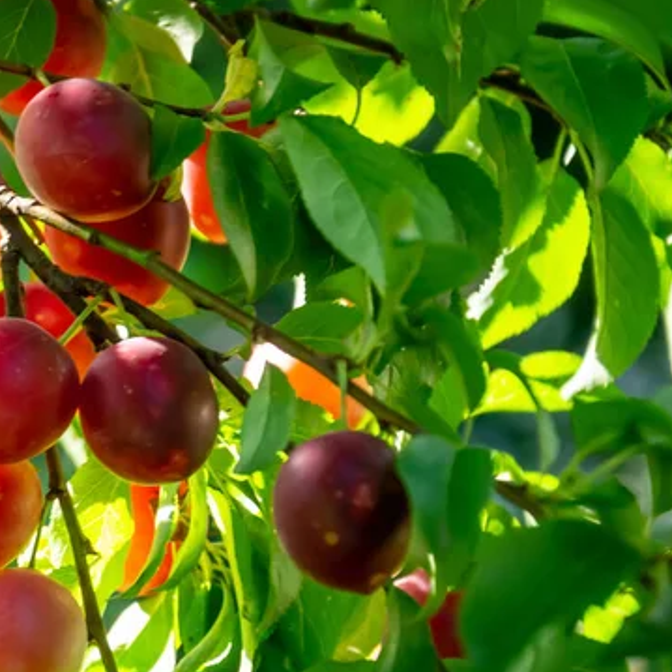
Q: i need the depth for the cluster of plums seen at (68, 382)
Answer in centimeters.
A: 47.8 centimeters
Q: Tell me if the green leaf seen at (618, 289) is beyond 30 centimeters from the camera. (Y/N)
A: Y
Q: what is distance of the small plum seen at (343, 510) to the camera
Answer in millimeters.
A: 409 millimeters
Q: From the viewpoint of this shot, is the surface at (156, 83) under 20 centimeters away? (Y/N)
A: N
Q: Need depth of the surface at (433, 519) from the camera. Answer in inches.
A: 14.9 inches
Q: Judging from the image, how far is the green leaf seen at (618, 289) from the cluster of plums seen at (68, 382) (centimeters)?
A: 17.9 centimeters
